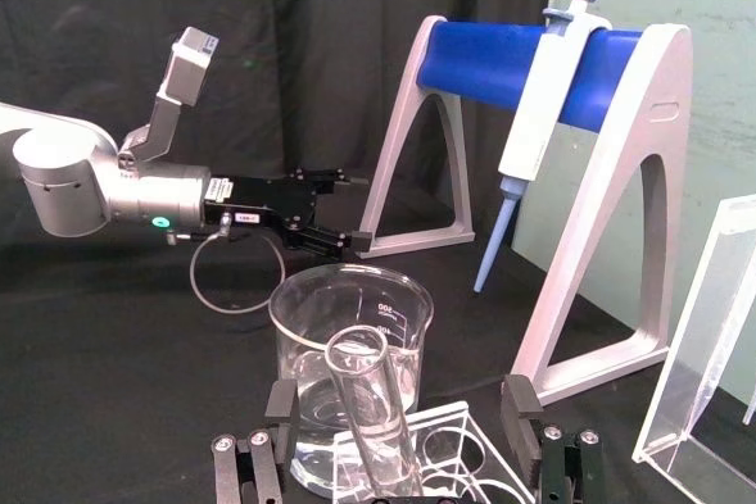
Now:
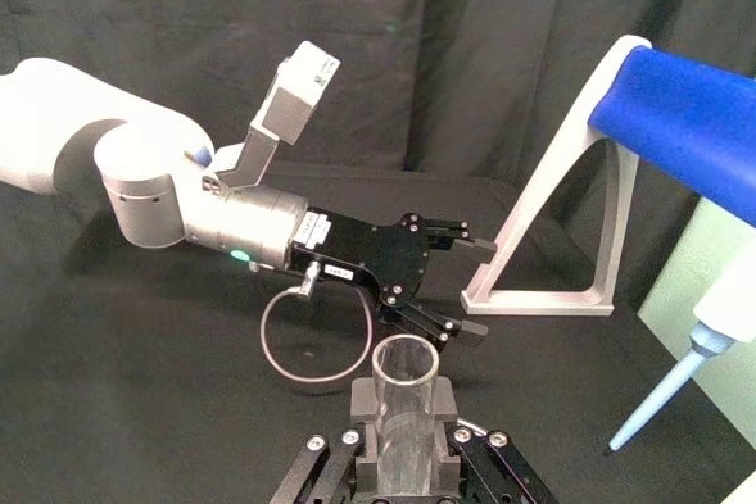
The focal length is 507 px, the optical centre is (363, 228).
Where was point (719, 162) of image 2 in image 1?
[497, 79]
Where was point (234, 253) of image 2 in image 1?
[155, 220]
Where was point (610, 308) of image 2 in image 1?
[472, 234]
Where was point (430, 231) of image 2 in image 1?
[314, 178]
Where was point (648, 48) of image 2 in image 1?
[445, 21]
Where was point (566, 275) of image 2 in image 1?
[436, 221]
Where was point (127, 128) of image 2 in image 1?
[36, 133]
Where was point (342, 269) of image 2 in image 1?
[249, 215]
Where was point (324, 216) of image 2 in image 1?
[225, 179]
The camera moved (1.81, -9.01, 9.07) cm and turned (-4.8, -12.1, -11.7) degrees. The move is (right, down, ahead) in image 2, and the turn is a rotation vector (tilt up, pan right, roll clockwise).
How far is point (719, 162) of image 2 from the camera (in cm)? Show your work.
Same point in image 1: (497, 79)
Lens distortion: small
Without the rotation = (497, 79) rotated by (4.8, 12.1, 11.7) degrees = (662, 62)
Shift in y = 62 − 162 = -100 px
Pixels from centre = 62 − 228 = -166 px
Depth = (focal length × move down − pixels from centre × move ahead) ÷ shift = (507 × (-9.01) − (-166) × 9.07) ÷ (-100) = (-4568.07 − (-1505.62)) ÷ (-100) = -3062.45 ÷ (-100) = 30.6 cm
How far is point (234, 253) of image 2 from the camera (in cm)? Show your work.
Same point in image 1: (155, 220)
Lens distortion: small
Without the rotation = (155, 220) rotated by (4.8, 12.1, 11.7) degrees = (280, 150)
Shift in y = 150 − 253 = -103 px
Pixels from centre = 150 − 228 = -78 px
Depth = (focal length × move down − pixels from centre × move ahead) ÷ shift = (507 × (-9.01) − (-78) × 9.07) ÷ (-103) = (-4568.07 − (-707.46)) ÷ (-103) = -3860.61 ÷ (-103) = 37.5 cm
